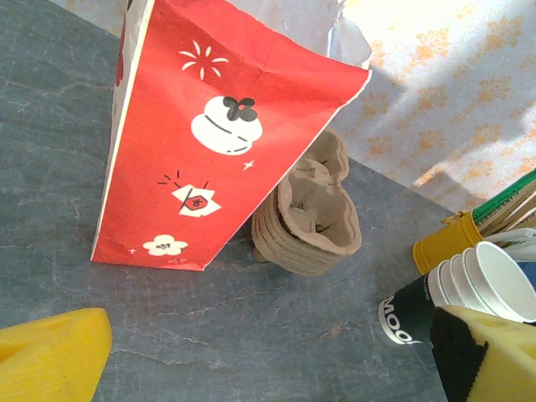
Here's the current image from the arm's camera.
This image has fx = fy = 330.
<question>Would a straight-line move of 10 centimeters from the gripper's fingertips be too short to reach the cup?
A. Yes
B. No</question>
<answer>A</answer>
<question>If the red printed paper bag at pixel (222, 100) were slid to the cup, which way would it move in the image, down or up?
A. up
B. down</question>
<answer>B</answer>
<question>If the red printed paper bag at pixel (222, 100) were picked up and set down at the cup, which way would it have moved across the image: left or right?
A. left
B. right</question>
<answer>B</answer>
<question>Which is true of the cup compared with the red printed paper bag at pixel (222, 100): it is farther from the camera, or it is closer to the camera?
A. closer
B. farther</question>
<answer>B</answer>
